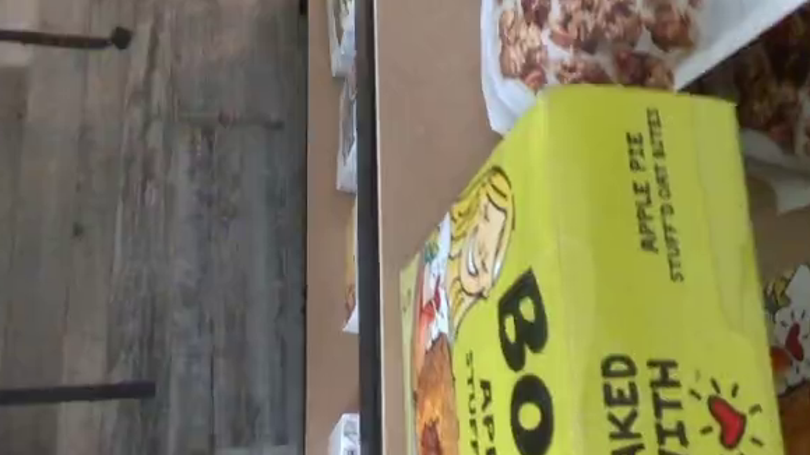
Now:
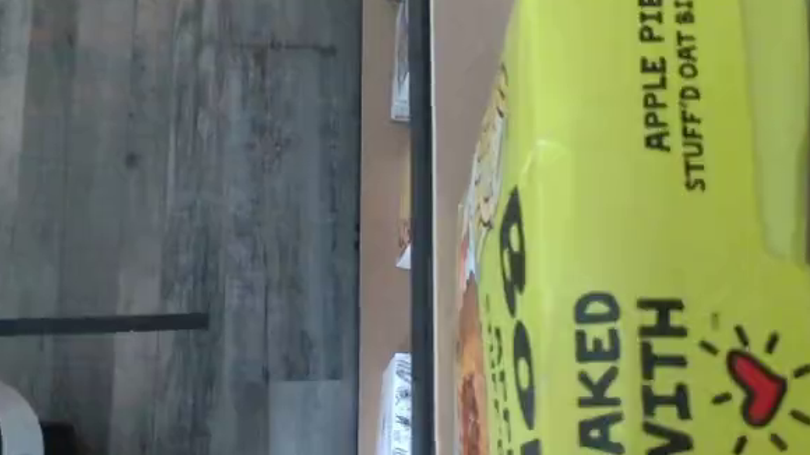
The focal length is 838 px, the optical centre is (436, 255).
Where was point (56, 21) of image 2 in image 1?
[6, 97]
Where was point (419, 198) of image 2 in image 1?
[367, 262]
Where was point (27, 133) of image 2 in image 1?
out of view
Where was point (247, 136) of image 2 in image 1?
[195, 206]
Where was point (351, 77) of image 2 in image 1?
[296, 150]
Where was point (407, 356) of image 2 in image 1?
[354, 416]
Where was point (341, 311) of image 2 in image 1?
[287, 377]
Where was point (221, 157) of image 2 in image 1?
[168, 227]
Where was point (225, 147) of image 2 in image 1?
[173, 217]
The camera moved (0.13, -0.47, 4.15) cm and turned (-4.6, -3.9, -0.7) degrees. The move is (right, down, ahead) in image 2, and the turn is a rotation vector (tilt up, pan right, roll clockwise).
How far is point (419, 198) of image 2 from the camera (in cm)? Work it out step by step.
Match in image 1: (367, 262)
Lens distortion: small
Corrected for the turn = (367, 262) rotated by (4.6, 3.9, 0.7) degrees = (424, 194)
Disparity in x = 424 - 419 = 5 px, too small to triangulate
Depth ≈ 32.0 cm
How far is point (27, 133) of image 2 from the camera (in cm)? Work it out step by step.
Match in image 1: out of view, so can't triangulate
Depth ≈ 101.7 cm
